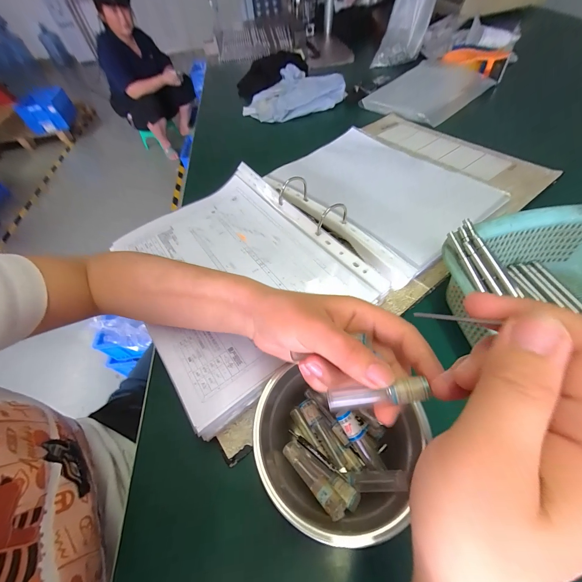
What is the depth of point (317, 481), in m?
0.197
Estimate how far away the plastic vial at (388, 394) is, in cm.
15.4
